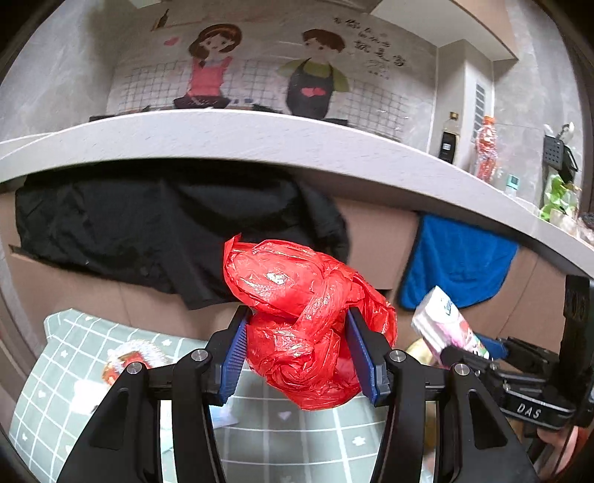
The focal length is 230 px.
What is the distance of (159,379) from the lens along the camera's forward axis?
61 millimetres

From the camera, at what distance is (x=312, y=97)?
0.683 metres

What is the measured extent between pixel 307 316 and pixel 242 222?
182 millimetres

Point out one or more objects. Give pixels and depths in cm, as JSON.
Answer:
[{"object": "pack", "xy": [441, 319], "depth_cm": 14.8}, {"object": "black cloth", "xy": [148, 223], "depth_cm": 23.2}, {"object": "crumpled red plastic bag", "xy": [297, 282], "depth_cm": 10.3}]

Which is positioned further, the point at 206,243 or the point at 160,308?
the point at 160,308

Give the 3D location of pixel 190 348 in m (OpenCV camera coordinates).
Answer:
(-0.171, 0.155, 0.313)

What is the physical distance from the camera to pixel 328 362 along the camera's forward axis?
99 millimetres

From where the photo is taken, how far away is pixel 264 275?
10.1 centimetres

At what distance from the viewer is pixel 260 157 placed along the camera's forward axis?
218 mm

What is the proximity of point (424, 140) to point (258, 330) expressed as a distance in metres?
1.025

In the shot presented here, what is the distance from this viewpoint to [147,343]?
28.9cm

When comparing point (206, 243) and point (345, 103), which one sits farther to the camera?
point (345, 103)

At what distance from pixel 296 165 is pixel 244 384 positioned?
0.292 metres

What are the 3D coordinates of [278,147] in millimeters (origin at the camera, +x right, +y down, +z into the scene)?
(-20, -105, 215)

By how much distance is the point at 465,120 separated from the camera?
568mm

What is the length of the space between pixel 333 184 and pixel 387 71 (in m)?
0.808

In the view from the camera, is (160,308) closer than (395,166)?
No

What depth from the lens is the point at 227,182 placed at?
0.242m
